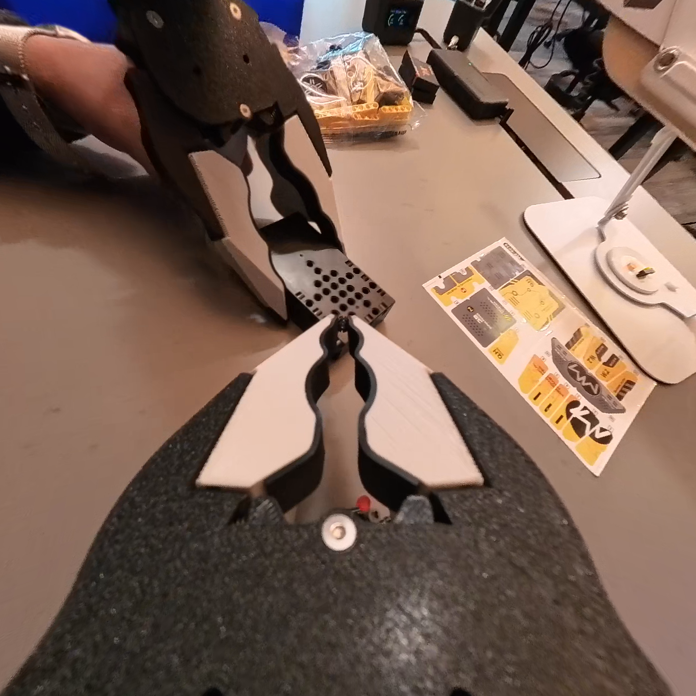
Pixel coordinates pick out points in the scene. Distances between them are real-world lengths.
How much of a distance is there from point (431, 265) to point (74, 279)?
0.268m

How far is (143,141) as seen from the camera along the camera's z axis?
140mm

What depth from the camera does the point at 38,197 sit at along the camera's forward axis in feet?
0.685

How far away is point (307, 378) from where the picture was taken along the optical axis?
94 mm

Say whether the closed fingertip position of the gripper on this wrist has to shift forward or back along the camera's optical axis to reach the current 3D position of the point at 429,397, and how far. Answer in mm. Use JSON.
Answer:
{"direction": "back", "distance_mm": 66}

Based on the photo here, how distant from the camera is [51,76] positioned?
0.552 ft

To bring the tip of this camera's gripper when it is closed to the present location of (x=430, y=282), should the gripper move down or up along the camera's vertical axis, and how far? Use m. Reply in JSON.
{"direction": "up", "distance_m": 0.044}

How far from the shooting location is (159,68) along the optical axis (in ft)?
0.421

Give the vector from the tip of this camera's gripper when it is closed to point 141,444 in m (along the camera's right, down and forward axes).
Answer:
(-0.113, 0.067, 0.007)

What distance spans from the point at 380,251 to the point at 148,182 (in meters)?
0.198

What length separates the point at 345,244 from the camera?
0.837 feet

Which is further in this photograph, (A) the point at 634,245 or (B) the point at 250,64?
(A) the point at 634,245

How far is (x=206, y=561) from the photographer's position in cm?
4.8

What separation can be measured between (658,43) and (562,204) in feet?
0.528

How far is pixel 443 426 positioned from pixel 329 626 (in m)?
0.049

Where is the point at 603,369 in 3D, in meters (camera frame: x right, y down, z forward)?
(0.226, 0.019, 0.258)

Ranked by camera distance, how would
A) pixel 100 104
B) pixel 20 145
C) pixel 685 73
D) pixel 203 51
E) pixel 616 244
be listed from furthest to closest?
pixel 616 244
pixel 20 145
pixel 685 73
pixel 100 104
pixel 203 51

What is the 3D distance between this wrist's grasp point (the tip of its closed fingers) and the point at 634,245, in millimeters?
400

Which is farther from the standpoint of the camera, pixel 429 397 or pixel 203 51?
pixel 203 51

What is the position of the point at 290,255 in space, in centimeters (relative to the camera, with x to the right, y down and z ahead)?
(-4.0, -6.5, 20.4)

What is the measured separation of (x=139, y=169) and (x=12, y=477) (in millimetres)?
232

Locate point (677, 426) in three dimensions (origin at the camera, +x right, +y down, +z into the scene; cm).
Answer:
(28.1, 6.7, 24.9)

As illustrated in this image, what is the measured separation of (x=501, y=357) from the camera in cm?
24.0

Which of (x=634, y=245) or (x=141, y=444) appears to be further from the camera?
(x=634, y=245)

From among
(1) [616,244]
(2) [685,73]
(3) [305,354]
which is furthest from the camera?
(1) [616,244]

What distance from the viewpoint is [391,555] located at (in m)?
0.049

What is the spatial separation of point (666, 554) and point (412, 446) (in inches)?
10.34
